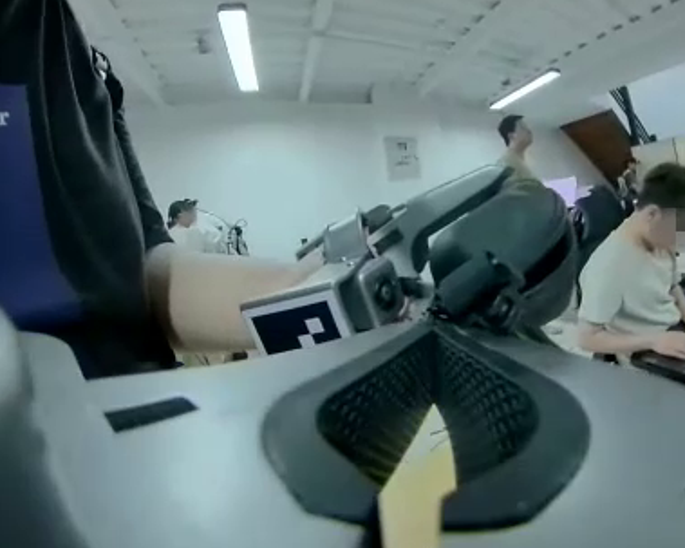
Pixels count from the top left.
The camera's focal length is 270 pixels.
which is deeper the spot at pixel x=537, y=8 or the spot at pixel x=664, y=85 spot at pixel x=664, y=85
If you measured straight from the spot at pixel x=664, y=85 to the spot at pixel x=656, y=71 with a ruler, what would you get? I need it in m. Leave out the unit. 3.03
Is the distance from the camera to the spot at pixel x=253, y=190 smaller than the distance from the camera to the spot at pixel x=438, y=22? no
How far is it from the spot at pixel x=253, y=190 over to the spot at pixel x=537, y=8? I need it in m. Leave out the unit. 3.67
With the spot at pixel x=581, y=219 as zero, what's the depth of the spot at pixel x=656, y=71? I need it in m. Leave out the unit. 0.45
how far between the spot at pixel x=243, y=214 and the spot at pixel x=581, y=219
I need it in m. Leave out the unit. 3.30
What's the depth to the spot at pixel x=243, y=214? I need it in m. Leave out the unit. 3.28
